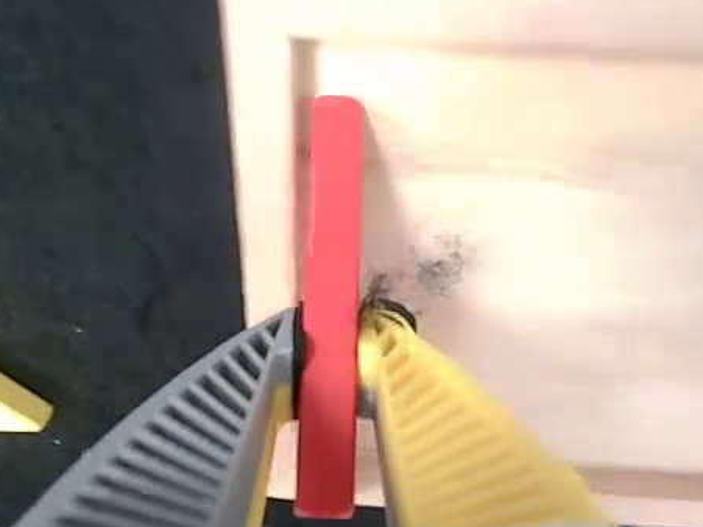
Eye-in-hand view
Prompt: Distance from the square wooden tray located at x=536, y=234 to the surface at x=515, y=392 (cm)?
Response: 4

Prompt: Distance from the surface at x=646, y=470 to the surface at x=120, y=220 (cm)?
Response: 14

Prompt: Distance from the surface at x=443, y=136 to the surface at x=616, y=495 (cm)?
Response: 10

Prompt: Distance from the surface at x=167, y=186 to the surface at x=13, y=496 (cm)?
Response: 12

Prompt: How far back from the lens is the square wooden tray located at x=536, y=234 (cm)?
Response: 15

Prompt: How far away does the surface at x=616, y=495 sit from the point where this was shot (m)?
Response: 0.18

